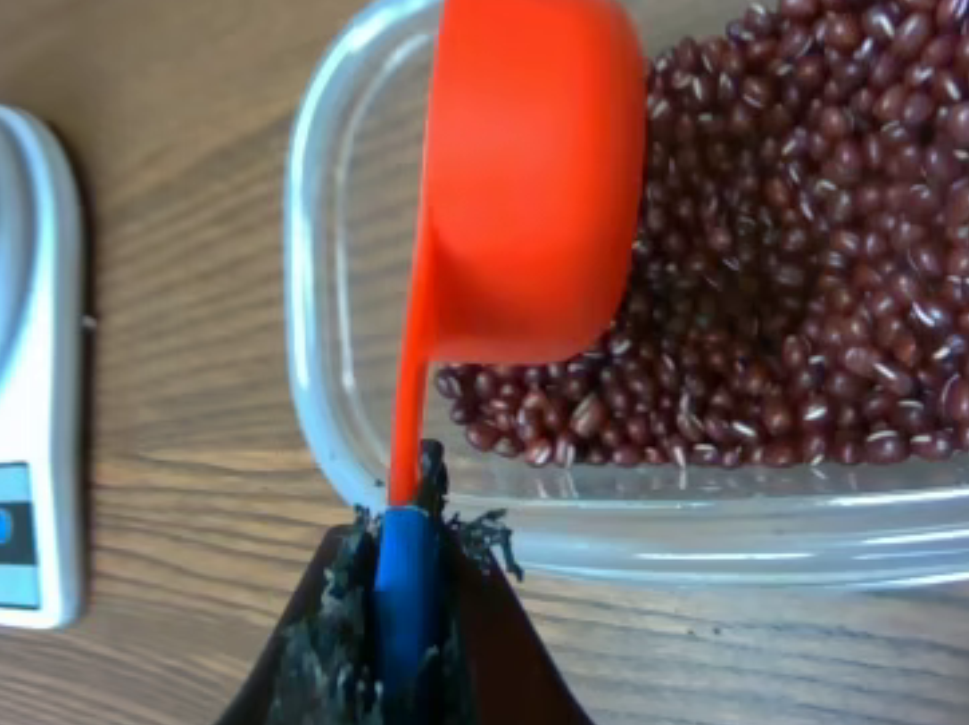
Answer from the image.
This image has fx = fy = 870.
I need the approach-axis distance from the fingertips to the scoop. Roughly 1.3 inches.
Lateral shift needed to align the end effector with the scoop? Something like 0.5 inches right.
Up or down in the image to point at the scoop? Up from the camera's view.
